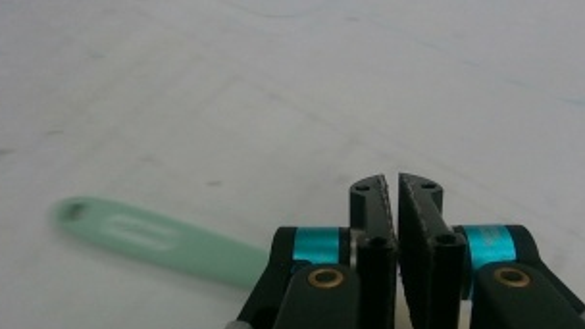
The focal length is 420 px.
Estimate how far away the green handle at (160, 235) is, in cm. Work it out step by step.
Real size: about 1.5 cm
Edge pixels: (152, 262), (166, 216)
Size in pixels = sqrt((166 - 152)^2 + (262 - 216)^2) = 48 px
Distance = focal length * real size / size in pixels = 420 * 1.5 / 48 = 13.1 cm
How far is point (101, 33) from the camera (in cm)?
18.1
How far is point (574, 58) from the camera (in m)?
0.167
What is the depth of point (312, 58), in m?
0.170
